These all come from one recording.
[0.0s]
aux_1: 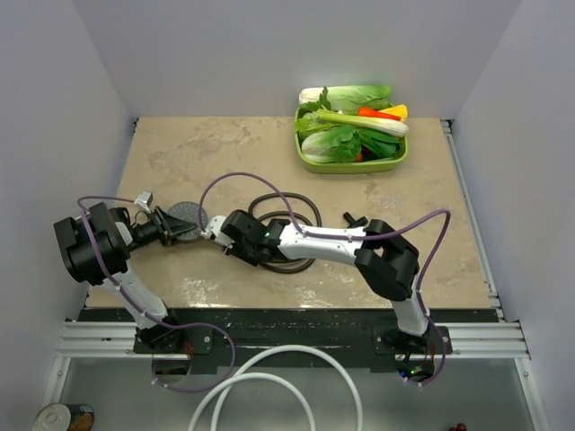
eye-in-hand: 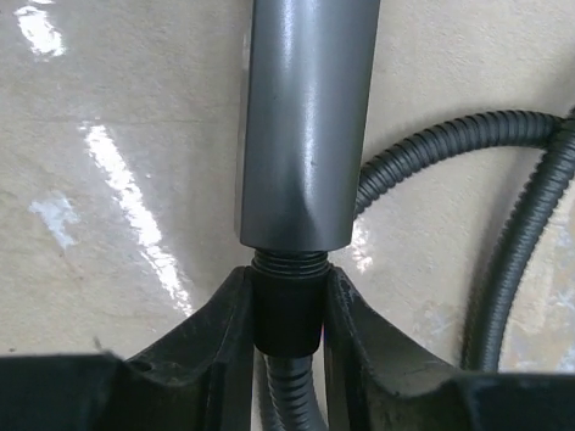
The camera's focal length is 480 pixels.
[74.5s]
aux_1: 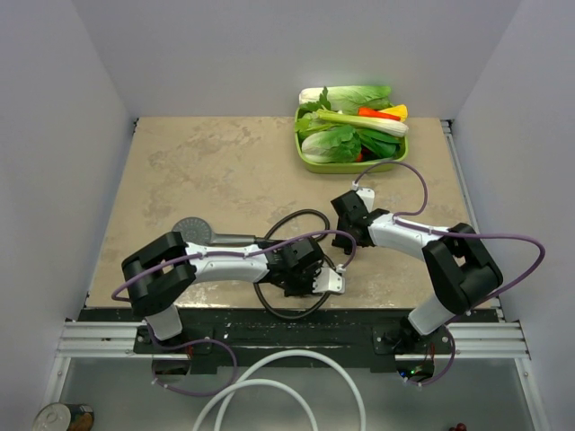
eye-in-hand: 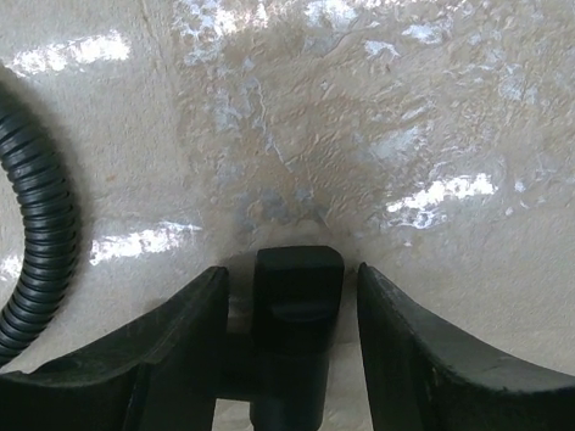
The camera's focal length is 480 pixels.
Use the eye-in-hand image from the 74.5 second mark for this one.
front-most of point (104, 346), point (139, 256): point (104, 346)
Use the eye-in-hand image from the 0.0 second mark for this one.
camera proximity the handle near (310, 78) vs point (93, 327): the handle near (310, 78)
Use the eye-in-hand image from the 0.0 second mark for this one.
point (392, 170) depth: 17.2 cm
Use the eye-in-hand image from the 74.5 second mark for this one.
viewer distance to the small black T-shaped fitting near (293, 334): 13.6 cm
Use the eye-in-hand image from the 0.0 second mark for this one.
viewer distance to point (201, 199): 17.6 cm
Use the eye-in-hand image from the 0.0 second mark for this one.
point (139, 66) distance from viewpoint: 16.0 cm
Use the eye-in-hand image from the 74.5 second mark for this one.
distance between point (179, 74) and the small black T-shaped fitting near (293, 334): 8.0 cm
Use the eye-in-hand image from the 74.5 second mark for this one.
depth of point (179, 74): 13.4 cm
